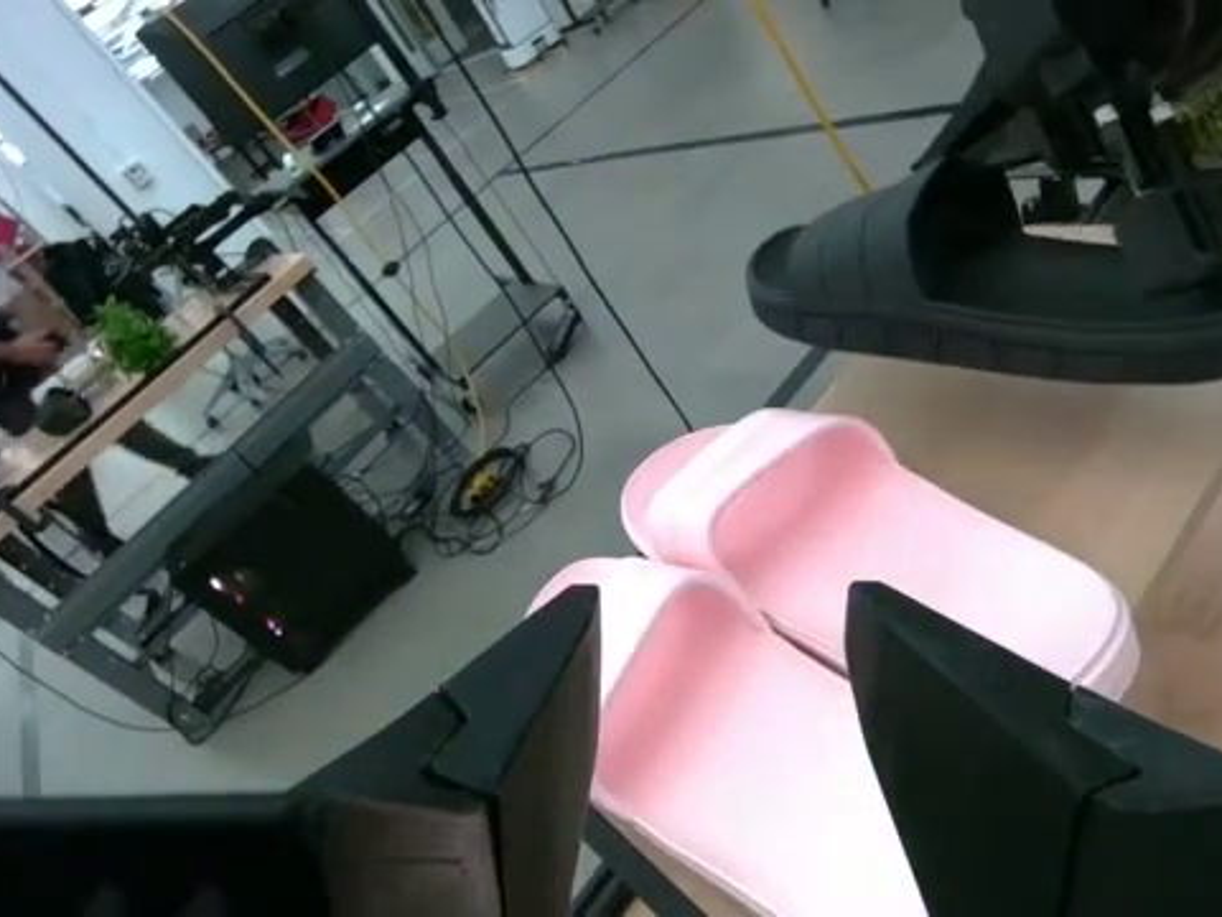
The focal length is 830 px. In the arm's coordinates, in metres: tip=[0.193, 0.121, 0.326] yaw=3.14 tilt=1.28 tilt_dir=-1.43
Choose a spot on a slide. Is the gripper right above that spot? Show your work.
Slide: pixel (1017, 268)
Spot straight below the gripper: below the picture
Offset right in the picture ≈ 0.102 m
Offset up in the picture ≈ 0.241 m
Picture right, in the arm's axes = (cos(yaw), sin(yaw)) = (cos(3.14), sin(3.14)) = (-1.000, 0.002)
Picture up, in the arm's axes = (-sin(yaw), cos(yaw)) = (-0.002, -1.000)
Move = offset right × picture right + offset up × picture up = 0.102 × (-1.000, 0.002) + 0.241 × (-0.002, -1.000) = (-0.102, -0.241) m
Goal = tip + move = (0.193, 0.121) + (-0.102, -0.241) = (0.091, -0.120) m
Length of the move = √((-0.102)² + (-0.241)²) = 0.262 m
Lined up (within 0.02 m)? 0.262 ≥ 0.02, so no
